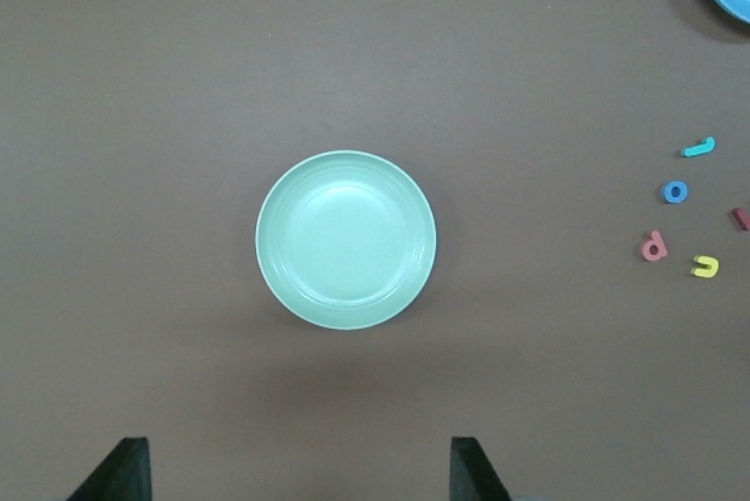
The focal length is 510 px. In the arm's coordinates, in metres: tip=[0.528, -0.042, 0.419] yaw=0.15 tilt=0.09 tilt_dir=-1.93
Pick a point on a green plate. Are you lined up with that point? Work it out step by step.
Green plate: pixel (346, 224)
Where the gripper would land: (341, 247)
Error right in the picture ≈ 0.005 m
Error up in the picture ≈ 0.027 m
Picture right, in the arm's axes = (cos(yaw), sin(yaw)) = (cos(0.15), sin(0.15)) = (0.989, 0.149)
Picture up, in the arm's axes = (-sin(yaw), cos(yaw)) = (-0.149, 0.989)
Move = error right · picture right + error up · picture up = 0.005 · (0.989, 0.149) + 0.027 · (-0.149, 0.989) = (0.001, 0.027) m
Goal = tip + move = (0.528, -0.042) + (0.001, 0.027) = (0.529, -0.015) m
Length of the move = √(0.001² + 0.027²) = 0.027 m
Lined up (within 0.02 m)? 0.027 ≥ 0.02, so no
